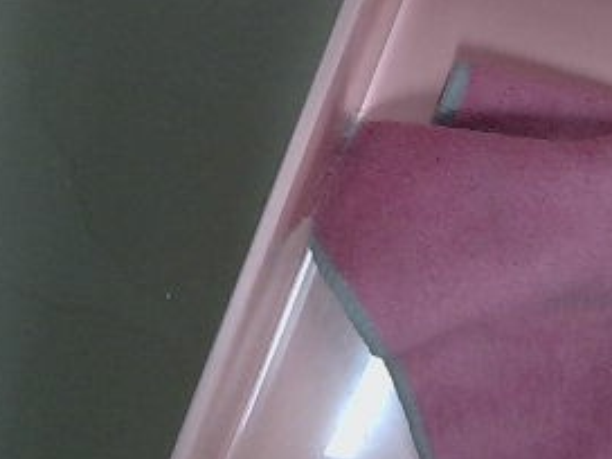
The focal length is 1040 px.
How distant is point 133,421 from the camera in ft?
1.29

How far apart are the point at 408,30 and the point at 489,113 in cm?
3.9

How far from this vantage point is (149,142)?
1.207 feet

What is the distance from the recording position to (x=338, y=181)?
1.098ft

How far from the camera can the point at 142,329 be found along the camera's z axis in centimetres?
38.4

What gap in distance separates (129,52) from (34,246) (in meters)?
0.08

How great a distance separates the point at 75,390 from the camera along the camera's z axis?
0.39 m

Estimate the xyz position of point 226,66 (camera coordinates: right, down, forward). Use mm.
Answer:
(-27, -56, 358)

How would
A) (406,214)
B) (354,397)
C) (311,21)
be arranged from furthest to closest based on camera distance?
(354,397), (311,21), (406,214)

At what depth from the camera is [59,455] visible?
0.40 meters

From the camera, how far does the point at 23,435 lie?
399 mm

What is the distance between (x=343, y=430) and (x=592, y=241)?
114 millimetres

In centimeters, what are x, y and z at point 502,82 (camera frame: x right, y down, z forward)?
(6.6, -4.9, 34.1)

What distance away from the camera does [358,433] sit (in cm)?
37.9

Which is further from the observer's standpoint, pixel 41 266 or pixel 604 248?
pixel 41 266

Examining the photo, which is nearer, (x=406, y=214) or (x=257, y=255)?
(x=257, y=255)

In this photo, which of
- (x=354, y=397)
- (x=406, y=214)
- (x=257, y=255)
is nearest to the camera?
(x=257, y=255)

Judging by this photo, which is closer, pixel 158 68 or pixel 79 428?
pixel 158 68

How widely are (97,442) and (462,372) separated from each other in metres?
0.14

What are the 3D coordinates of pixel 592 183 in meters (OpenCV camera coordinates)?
(0.092, -0.015, 0.328)

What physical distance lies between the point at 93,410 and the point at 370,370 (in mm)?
102

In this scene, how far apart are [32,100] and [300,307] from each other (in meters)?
0.12

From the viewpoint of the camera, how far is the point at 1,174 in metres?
0.38
